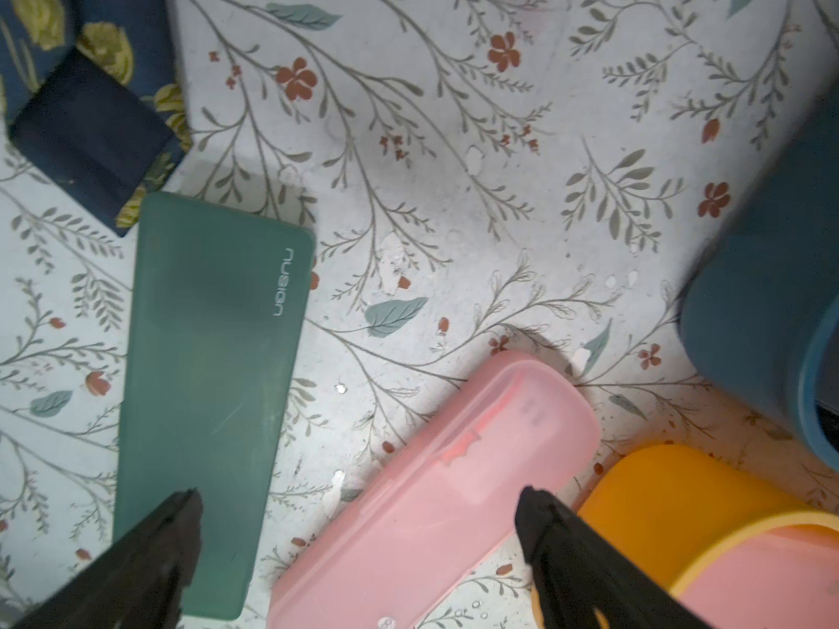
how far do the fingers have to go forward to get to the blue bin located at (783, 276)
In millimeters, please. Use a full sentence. The remaining forward travel before the fingers are even with the blue bin located at (783, 276) is 65 mm.
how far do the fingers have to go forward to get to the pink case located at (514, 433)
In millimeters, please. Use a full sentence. The remaining forward travel before the fingers are even with the pink case located at (514, 433) is 72 mm.
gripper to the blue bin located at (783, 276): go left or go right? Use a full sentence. From the hand's current position, the blue bin located at (783, 276) is to the right.
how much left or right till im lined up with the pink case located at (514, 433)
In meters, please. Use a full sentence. The arm's lateral step to align the jaws with the pink case located at (514, 433) is 0.074 m right.
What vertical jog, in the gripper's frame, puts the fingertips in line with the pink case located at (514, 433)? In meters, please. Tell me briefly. The gripper should go 0.046 m down.
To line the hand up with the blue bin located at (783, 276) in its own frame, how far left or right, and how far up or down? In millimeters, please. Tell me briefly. It's 161 mm right and 38 mm up.
